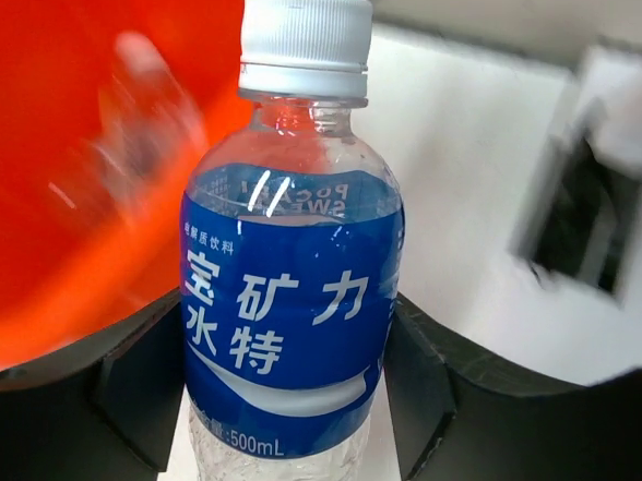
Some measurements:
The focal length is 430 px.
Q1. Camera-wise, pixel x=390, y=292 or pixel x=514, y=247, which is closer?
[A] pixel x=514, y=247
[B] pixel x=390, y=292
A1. B

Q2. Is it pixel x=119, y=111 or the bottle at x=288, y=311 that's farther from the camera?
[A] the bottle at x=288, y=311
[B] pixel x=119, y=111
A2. B

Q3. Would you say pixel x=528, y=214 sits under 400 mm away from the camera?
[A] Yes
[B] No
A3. B

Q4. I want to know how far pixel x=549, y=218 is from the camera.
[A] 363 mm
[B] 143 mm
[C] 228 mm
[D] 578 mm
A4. D

